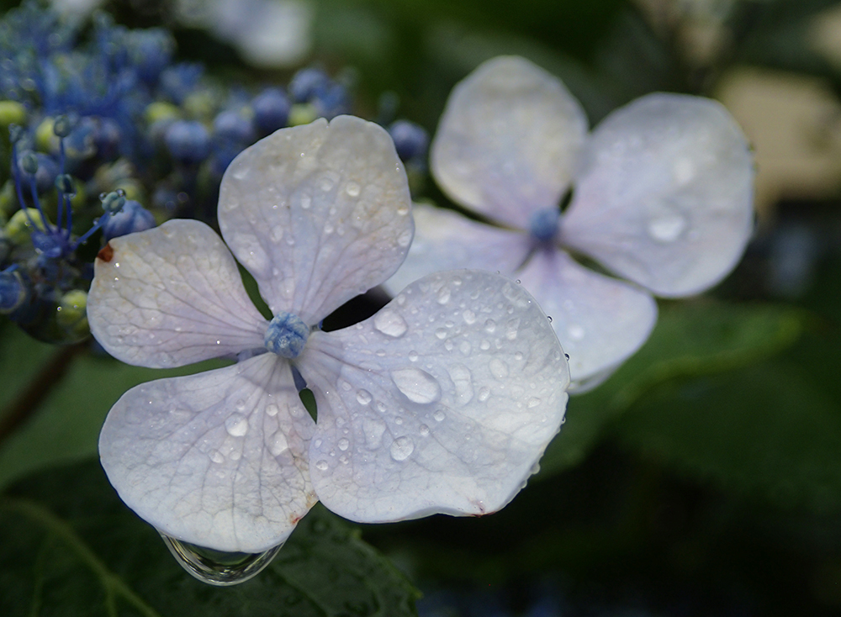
Relative to the camera, the rain-soaked petal located at (x=434, y=401) sits at a depth of eight centimetres.
The camera sees the hydrangea flower located at (x=364, y=378) at a depth of eight centimetres.
The distance from the camera to the reflective water bead located at (x=219, y=562) is eight centimetres.
The camera is separated from the surface at (x=169, y=432) by eight centimetres.
The photo places the surface at (x=407, y=420) at a depth of eight centimetres.
In camera coordinates, the surface at (x=452, y=463) has a depth of eight centimetres.
